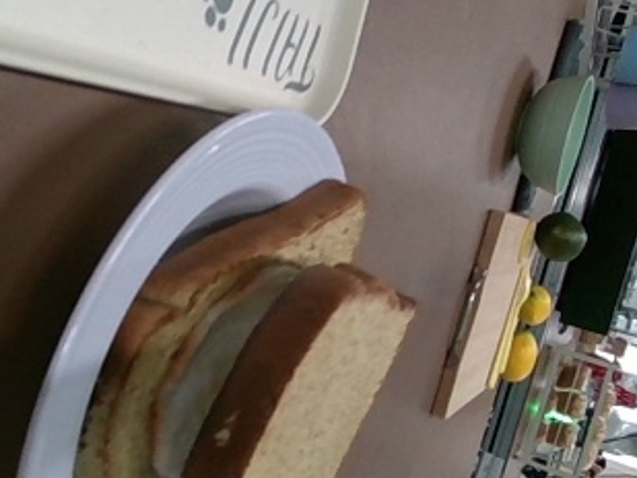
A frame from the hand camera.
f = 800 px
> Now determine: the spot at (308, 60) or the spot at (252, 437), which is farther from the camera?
the spot at (308, 60)
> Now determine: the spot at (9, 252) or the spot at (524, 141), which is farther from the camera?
the spot at (524, 141)
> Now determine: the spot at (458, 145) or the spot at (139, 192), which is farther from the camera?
the spot at (458, 145)
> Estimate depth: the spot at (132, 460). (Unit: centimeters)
27.0 centimeters
